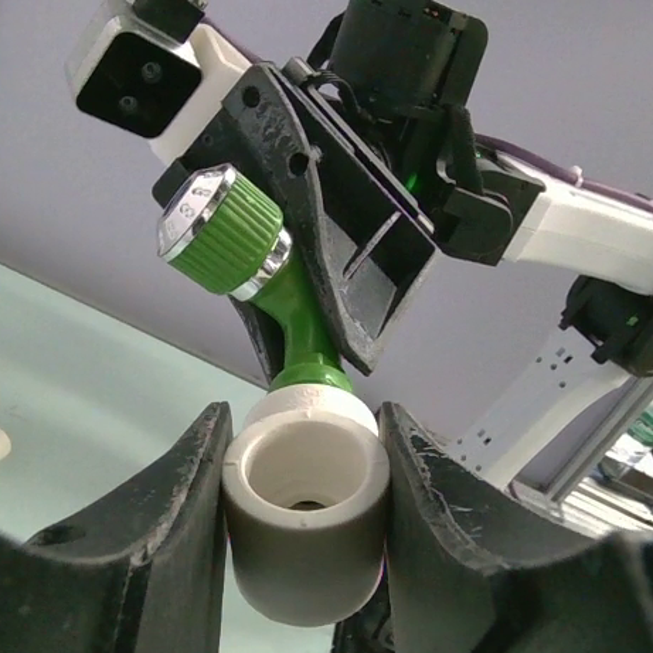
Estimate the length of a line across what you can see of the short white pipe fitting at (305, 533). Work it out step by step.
Actual size ≈ 5.0 cm
Edges: (305, 385), (305, 626)
Size in the image = 626 − 385 = 241 px
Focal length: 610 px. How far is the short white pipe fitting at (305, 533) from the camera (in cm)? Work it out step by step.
Depth = focal length × actual size ÷ size in the image = 610 × 5.0 ÷ 241 = 12.7 cm
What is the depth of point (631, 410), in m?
0.87
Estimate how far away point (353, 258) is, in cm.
21.9
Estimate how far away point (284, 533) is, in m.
0.11
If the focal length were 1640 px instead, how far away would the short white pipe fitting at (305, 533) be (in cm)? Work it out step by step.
Depth = focal length × actual size ÷ size in the image = 1640 × 5.0 ÷ 241 = 34.0 cm
